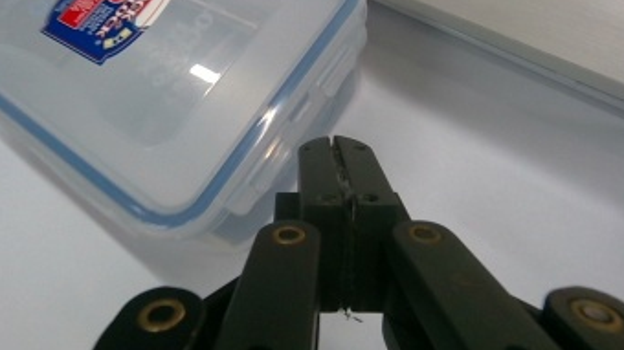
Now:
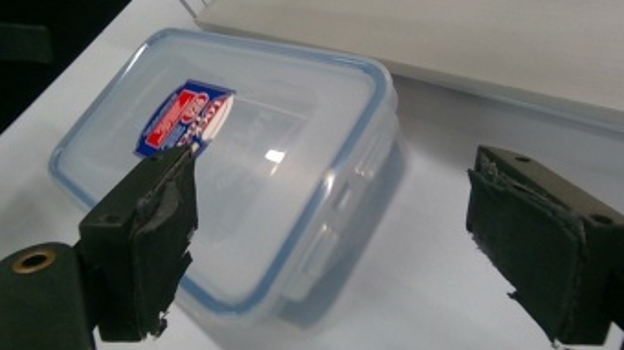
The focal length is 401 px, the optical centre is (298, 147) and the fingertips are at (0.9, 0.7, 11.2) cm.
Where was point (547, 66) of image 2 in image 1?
[508, 7]
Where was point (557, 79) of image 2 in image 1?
[514, 21]
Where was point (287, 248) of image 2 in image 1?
[234, 159]
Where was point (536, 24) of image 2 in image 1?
out of view
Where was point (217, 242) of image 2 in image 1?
[150, 146]
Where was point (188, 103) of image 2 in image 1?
out of view
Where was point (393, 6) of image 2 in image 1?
out of view
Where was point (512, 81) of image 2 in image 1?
[472, 16]
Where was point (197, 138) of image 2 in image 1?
[128, 23]
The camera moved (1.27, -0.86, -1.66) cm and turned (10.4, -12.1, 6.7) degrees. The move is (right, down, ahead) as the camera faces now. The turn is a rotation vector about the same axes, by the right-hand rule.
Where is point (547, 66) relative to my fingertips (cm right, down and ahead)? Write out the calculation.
Match in image 1: (508, 7)
Lens distortion: small
Without the rotation = (508, 7) rotated by (-10.4, 12.1, -6.7) degrees = (599, 41)
Shift in x = 599 - 547 = 52 px
Pixels from centre = 599 - 298 = 301 px
Depth = (focal length * move right - pixels from centre * move ahead) / shift = (401 * 1.27 - 301 * (-1.66)) / 52 = (509.27 - (-499.66)) / 52 = 1008.93 / 52 = 19.4 cm
Right of the camera ≈ 12.2 cm
Down from the camera ≈ -4.0 cm
Offset = (right, down, depth) - fingertips = (12.2, -4.0, 19.4) - (0.9, 0.7, 11.2) = (11.3, -4.7, 8.2) cm
Between the fingers? no
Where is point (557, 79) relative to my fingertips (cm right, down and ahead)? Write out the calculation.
Match in image 1: (514, 21)
Lens distortion: small
Without the rotation = (514, 21) rotated by (-10.4, 12.1, -6.7) degrees = (610, 54)
Shift in x = 610 - 557 = 53 px
Pixels from centre = 610 - 298 = 312 px
Depth = (focal length * move right - pixels from centre * move ahead) / shift = (401 * 1.27 - 312 * (-1.66)) / 53 = (509.27 - (-517.92)) / 53 = 1027.19 / 53 = 19.4 cm
Right of the camera ≈ 12.7 cm
Down from the camera ≈ -3.3 cm
Offset = (right, down, depth) - fingertips = (12.7, -3.3, 19.4) - (0.9, 0.7, 11.2) = (11.8, -4.0, 8.2) cm
Between the fingers? no
